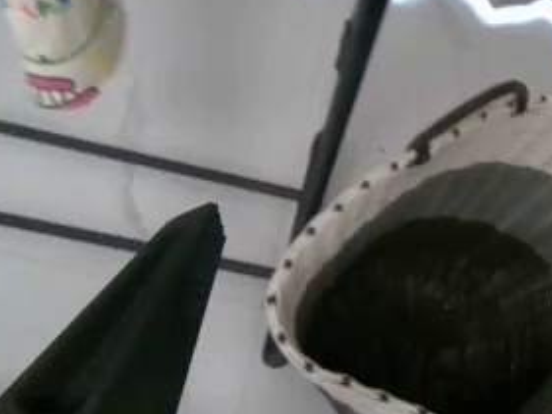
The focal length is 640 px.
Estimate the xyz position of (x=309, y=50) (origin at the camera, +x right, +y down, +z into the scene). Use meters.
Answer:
(0.065, -0.283, 1.171)

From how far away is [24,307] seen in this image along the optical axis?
3.129ft

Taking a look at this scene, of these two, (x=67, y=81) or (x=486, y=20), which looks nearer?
(x=67, y=81)

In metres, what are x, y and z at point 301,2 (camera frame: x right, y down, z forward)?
(0.053, -0.378, 1.206)

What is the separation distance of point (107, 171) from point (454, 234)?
538mm

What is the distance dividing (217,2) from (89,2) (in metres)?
0.82

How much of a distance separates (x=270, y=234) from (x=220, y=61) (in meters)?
0.33

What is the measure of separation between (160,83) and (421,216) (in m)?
0.51

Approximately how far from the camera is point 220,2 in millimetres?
1187

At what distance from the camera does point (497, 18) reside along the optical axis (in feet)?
4.04

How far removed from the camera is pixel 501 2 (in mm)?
1213

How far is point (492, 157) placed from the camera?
73.1 cm

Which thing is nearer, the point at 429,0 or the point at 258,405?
the point at 258,405

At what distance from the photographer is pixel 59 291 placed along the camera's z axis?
3.169ft

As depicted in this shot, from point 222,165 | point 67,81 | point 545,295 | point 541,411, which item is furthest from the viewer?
point 222,165

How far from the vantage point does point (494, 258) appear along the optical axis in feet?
3.00

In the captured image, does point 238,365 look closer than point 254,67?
Yes

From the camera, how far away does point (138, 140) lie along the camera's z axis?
3.529 ft

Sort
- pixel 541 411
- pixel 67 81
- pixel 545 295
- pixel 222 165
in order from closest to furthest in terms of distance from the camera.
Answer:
1. pixel 67 81
2. pixel 541 411
3. pixel 545 295
4. pixel 222 165

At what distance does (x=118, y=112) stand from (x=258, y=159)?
0.750ft

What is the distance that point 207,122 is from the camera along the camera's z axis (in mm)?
1099

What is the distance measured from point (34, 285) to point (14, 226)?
93 millimetres

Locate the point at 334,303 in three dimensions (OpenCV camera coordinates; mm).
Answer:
(90, 142, 946)
